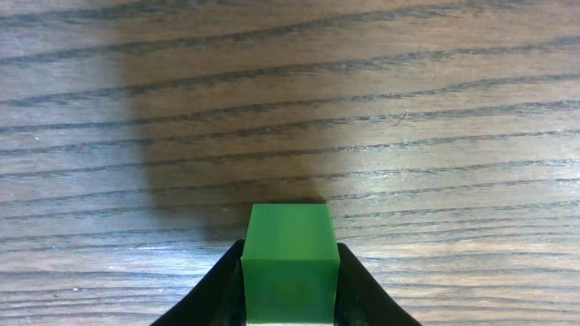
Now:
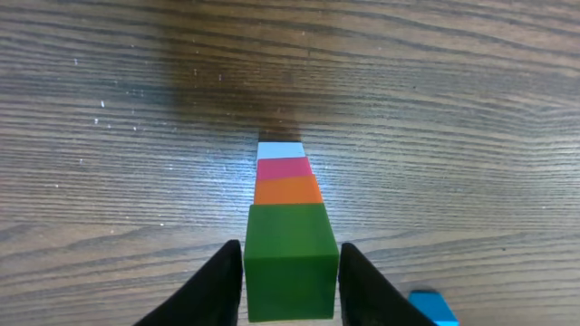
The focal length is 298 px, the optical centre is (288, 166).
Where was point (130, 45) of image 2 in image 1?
out of view
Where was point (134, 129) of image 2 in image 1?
out of view
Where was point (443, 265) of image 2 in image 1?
out of view
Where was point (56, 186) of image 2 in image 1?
out of view
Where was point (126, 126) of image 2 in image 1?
out of view
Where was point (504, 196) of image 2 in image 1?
out of view
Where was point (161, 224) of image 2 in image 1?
out of view
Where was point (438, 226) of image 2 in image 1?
out of view
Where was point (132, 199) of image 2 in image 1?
out of view
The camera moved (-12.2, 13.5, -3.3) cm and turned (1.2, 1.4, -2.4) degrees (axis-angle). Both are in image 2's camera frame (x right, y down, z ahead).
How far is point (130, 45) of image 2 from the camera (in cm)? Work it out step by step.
In image 1: out of view, so can't triangulate
Depth by eye ≈ 15.0 cm
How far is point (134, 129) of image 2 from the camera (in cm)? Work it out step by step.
In image 1: out of view, so can't triangulate
Depth by eye ≈ 16.7 cm
